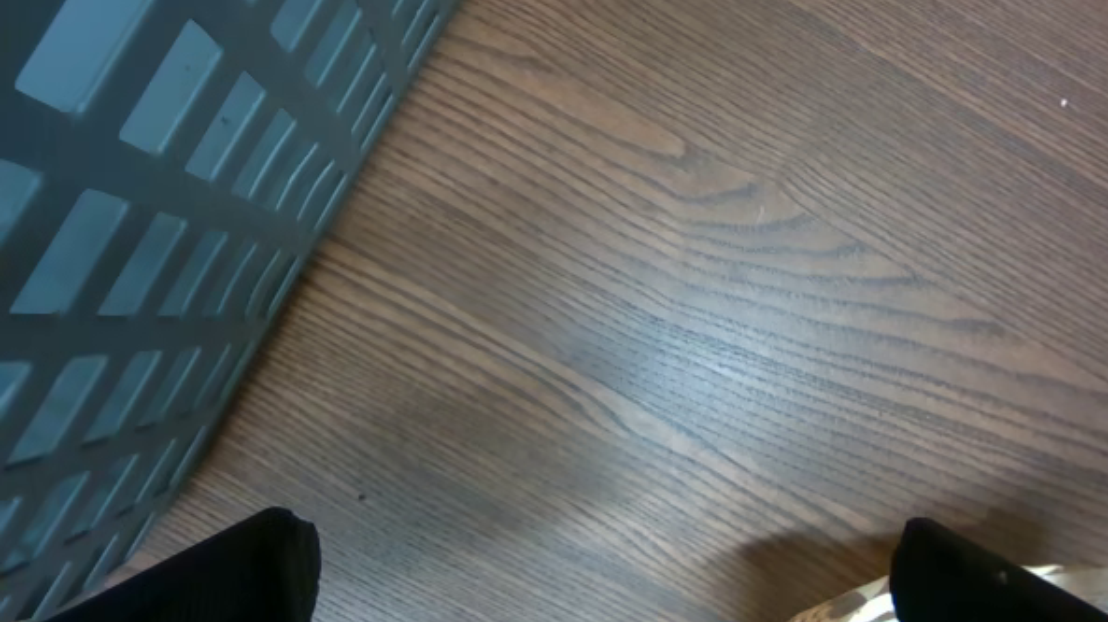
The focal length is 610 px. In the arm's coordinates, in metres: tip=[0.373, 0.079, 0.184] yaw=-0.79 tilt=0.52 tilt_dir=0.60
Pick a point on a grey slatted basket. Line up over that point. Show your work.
Grey slatted basket: pixel (172, 197)
Spot straight below the gripper: (556, 422)
Error right in the image ~ -0.096 m
Error up in the image ~ 0.067 m
Image right, in the arm's axes = (cos(yaw), sin(yaw)) = (cos(-0.79), sin(-0.79)) = (0.704, -0.710)
Image up, in the arm's axes = (-sin(yaw), cos(yaw)) = (0.710, 0.704)
Move = error right * image right + error up * image up = -0.096 * (0.704, -0.710) + 0.067 * (0.710, 0.704) = (-0.020, 0.115) m
New position = tip + move = (0.373, 0.079) + (-0.020, 0.115) = (0.353, 0.194) m
Length of the move = sqrt((-0.020)**2 + 0.115**2) = 0.117 m
Already lined up (within 0.02 m)? 0.117 >= 0.02, so no
